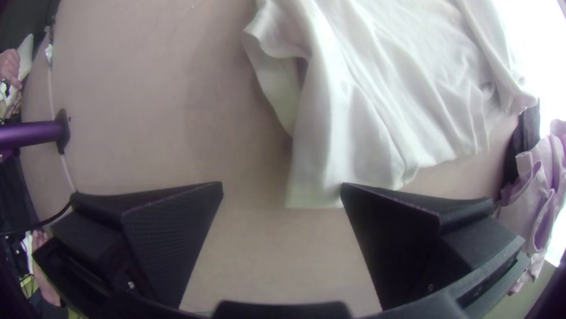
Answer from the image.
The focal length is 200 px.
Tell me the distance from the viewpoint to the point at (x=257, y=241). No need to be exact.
Around 15 cm.
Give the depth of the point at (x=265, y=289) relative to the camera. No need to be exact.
Around 16 cm.
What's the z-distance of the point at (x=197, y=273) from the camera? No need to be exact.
Around 16 cm.
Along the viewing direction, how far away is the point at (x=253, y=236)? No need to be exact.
Around 15 cm.
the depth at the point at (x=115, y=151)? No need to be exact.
Around 15 cm.
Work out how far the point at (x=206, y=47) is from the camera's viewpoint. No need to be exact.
Around 14 cm.
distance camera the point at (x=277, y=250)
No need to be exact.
Around 15 cm.
